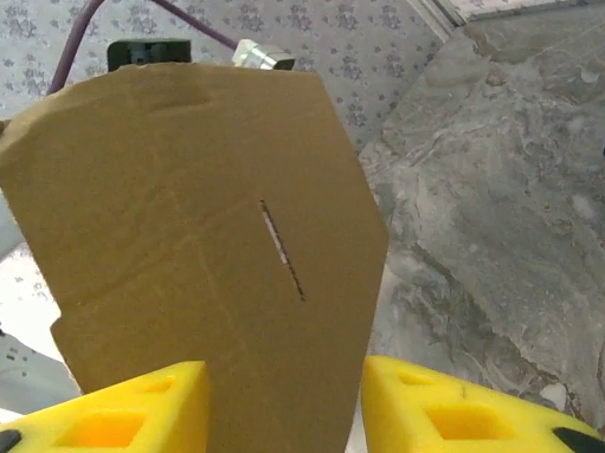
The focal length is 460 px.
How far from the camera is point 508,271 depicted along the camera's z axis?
46.8cm

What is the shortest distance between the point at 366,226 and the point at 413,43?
0.685m

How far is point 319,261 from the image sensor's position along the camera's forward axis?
190mm

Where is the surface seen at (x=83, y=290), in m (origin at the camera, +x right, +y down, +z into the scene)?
(-0.047, 0.014, 0.098)

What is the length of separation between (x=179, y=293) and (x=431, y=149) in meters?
0.620

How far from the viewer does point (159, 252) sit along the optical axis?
0.357 feet

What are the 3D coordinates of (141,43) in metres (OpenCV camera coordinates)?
(-0.130, -0.148, 0.360)

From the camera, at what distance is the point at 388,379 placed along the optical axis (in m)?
0.082

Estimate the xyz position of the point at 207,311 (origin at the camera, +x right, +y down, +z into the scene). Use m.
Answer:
(-0.024, 0.021, 0.115)

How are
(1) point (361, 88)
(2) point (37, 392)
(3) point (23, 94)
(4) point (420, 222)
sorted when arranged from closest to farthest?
(2) point (37, 392)
(4) point (420, 222)
(3) point (23, 94)
(1) point (361, 88)

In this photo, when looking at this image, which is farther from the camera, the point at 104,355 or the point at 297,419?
the point at 297,419

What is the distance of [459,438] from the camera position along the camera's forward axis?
2.87 inches

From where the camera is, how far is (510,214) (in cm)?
50.4

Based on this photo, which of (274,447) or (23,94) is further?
(23,94)

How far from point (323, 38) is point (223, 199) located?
0.742m

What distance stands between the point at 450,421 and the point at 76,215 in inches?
3.27

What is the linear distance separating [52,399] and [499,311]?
46.5 cm

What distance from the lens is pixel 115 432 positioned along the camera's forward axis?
0.222ft

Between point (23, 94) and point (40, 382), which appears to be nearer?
point (40, 382)

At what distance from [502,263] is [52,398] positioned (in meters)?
0.490

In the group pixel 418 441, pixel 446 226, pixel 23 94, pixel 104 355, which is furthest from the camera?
pixel 23 94

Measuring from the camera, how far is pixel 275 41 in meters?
0.771

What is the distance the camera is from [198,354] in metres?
0.112
